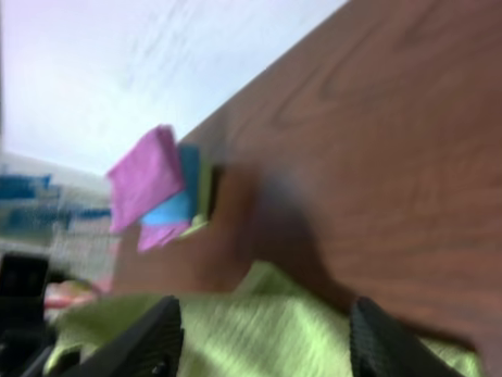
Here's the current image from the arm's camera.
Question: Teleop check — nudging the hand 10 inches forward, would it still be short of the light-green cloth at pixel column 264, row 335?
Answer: no

